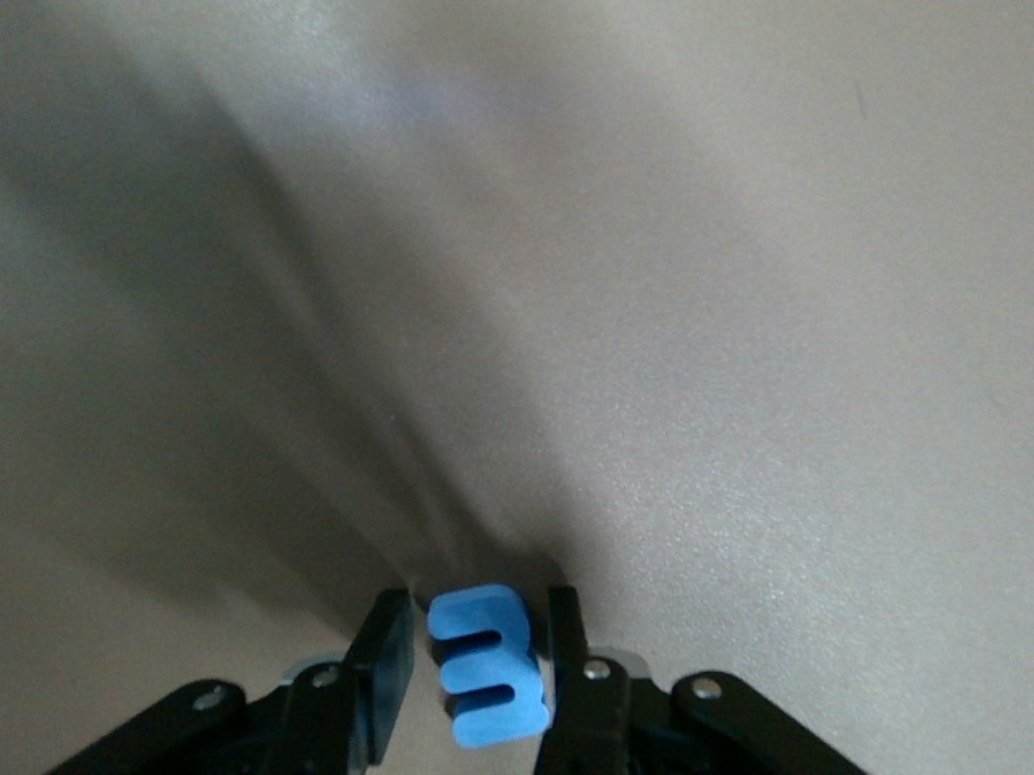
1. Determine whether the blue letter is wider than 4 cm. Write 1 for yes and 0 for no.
0
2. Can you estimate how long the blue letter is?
I'd say 3.9 cm.
